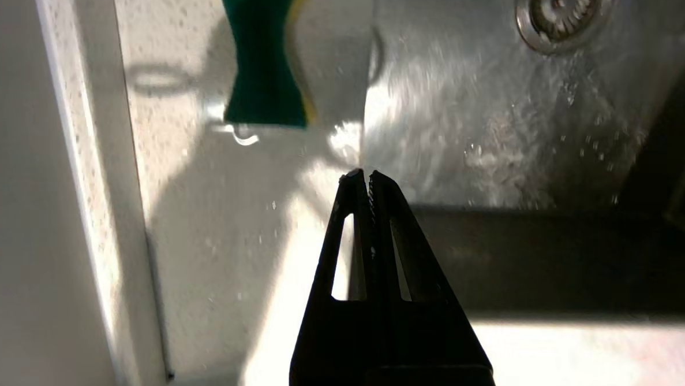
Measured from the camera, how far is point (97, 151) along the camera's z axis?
21.2cm

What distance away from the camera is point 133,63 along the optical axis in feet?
0.78

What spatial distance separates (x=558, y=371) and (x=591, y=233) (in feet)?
0.64

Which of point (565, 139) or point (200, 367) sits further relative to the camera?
point (565, 139)

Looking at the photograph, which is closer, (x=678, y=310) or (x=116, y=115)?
(x=116, y=115)

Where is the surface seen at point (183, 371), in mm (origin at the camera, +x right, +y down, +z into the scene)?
(-139, 157, 323)

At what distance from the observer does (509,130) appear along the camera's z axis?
497mm

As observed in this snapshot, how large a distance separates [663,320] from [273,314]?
35.8 cm

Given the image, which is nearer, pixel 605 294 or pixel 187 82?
pixel 187 82

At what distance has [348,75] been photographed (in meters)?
0.25

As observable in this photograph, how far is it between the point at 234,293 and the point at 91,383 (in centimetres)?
10.7

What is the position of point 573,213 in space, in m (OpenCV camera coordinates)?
(0.315, 0.028, 0.518)

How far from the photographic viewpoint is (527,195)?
0.52m

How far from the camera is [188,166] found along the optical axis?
261 mm

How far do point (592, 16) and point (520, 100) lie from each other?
0.384 feet

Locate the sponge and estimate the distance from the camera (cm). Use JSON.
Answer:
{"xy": [263, 63], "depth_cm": 21.9}

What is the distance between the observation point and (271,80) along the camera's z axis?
0.22 metres

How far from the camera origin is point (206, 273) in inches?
11.47
